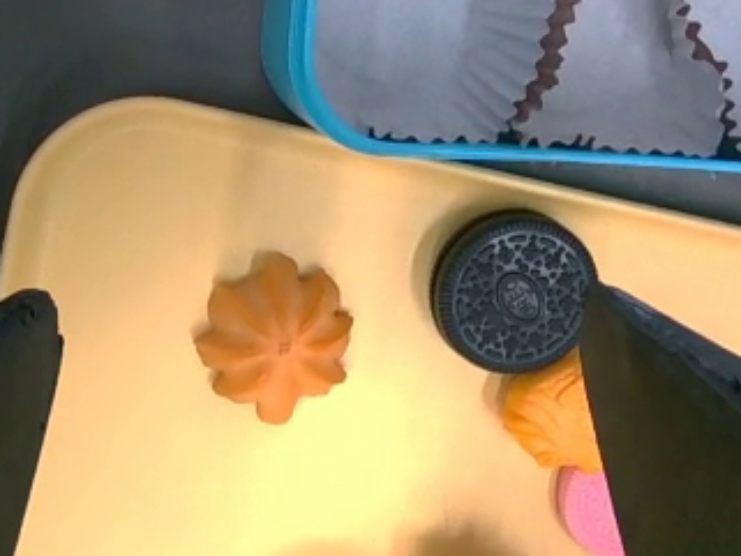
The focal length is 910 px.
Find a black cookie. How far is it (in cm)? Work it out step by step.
Location: (511, 282)
Edges: (488, 370), (532, 212)
Size in the image = √((532 - 488)² + (370 - 212)²) = 164 px
Physical size ≈ 4.5 cm
Distance from the camera = focal length · physical size / size in the image = 910 · 4.5 / 164 = 25.0 cm
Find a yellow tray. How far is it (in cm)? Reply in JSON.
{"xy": [171, 504], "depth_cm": 25.6}
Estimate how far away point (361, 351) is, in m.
0.26
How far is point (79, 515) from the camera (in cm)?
25.3
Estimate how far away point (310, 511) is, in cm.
26.4
